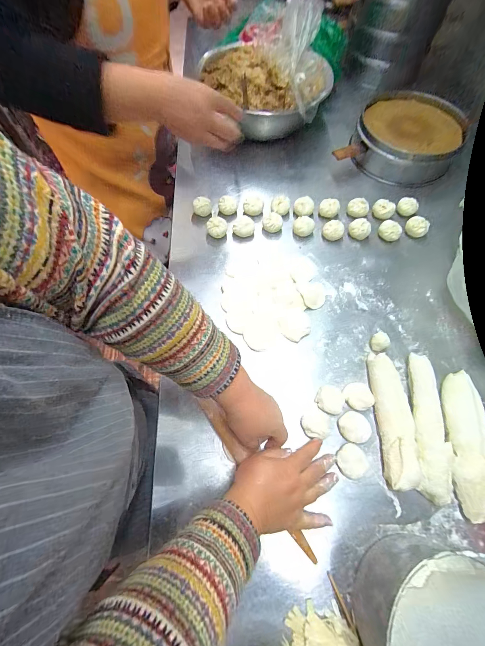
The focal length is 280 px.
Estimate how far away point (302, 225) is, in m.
0.555
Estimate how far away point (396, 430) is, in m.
0.403
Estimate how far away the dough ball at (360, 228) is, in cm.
57.0
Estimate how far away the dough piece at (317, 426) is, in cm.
42.2
